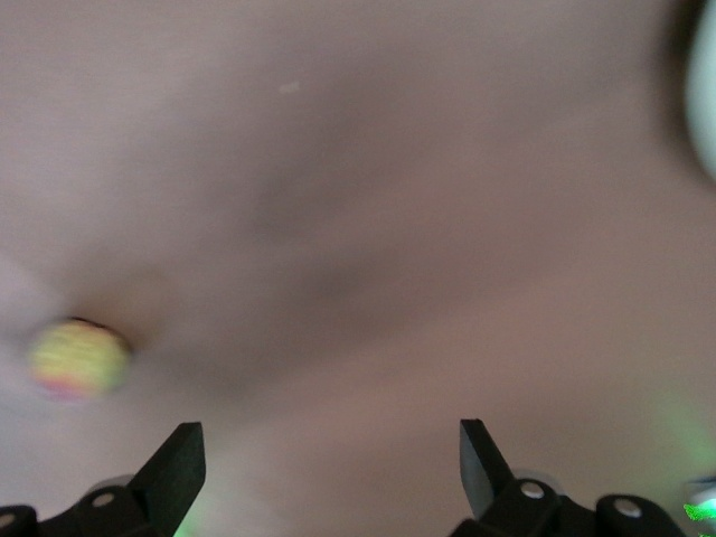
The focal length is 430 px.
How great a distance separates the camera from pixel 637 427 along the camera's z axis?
0.432 metres

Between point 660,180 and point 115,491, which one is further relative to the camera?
point 660,180

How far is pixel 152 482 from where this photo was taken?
0.373ft

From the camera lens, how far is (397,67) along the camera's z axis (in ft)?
0.845

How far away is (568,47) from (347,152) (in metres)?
0.144

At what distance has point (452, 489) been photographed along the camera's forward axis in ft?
1.770

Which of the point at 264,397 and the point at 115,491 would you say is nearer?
the point at 115,491

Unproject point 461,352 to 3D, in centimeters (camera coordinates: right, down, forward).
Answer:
(9.2, 7.6, 39.5)

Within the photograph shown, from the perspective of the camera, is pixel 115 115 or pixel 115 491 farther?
pixel 115 115

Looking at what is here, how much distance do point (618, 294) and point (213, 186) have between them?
323 millimetres

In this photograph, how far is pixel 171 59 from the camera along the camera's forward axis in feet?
0.881

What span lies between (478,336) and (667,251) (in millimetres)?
155

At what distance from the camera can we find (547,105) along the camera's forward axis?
26.1 cm

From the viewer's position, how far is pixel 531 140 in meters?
0.274

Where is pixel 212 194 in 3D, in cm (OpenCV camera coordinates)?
(-11.2, -5.7, 32.4)

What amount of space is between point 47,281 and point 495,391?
0.436 meters

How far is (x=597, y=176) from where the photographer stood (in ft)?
0.929
